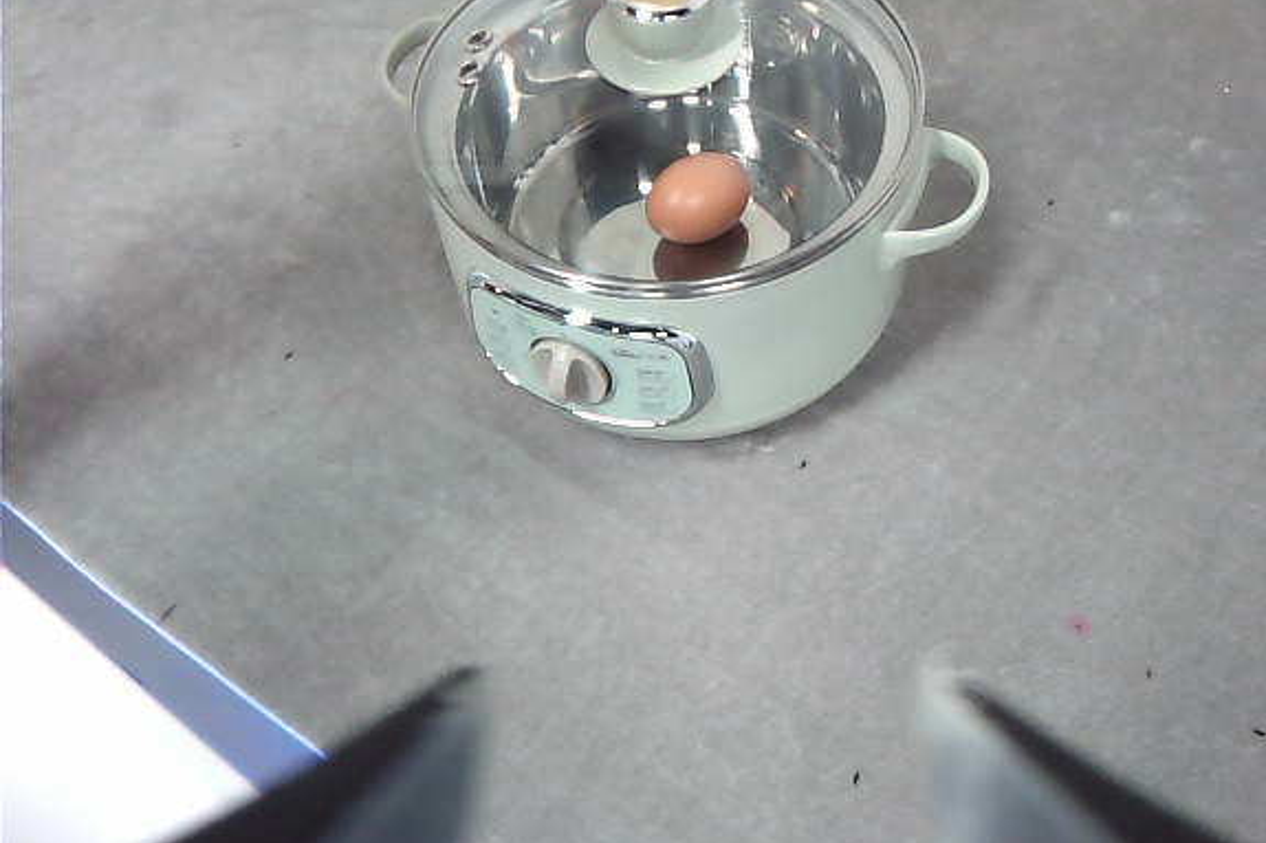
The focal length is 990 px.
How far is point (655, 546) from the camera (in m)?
0.507
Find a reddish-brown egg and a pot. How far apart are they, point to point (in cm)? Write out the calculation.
Reddish-brown egg: at (699, 196), depth ≈ 50.8 cm
Pot: at (727, 348), depth ≈ 44.5 cm
Offset across the image ≈ 8.8 cm
Depth offset = 50.8 - 44.5 = 6.3 cm
Total distance = √(offset across the image² + depth offset²) = √(8.8² + 6.3²) = 10.8 cm
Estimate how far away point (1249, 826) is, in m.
0.437
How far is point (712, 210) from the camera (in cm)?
51.2
